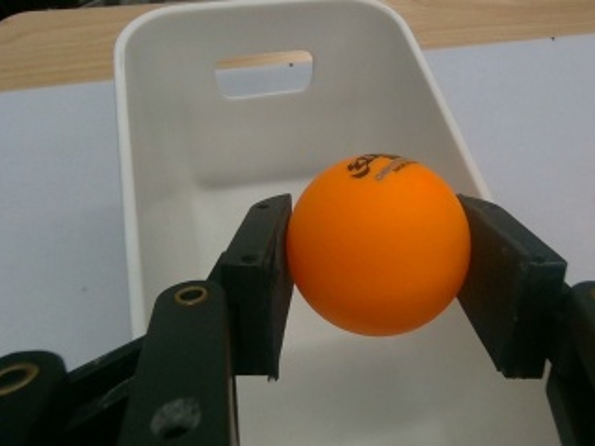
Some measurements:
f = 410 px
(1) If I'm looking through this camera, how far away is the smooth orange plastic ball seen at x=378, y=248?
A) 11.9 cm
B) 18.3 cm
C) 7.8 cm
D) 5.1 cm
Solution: C) 7.8 cm
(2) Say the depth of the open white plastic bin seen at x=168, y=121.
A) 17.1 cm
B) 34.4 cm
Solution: A) 17.1 cm
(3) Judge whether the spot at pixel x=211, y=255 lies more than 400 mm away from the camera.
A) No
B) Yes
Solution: A) No
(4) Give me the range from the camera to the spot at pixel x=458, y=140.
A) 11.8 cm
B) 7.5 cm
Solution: A) 11.8 cm
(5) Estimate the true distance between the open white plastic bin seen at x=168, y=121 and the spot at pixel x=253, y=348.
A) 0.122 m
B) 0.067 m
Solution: A) 0.122 m
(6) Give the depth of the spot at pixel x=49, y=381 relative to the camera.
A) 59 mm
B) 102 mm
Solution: A) 59 mm
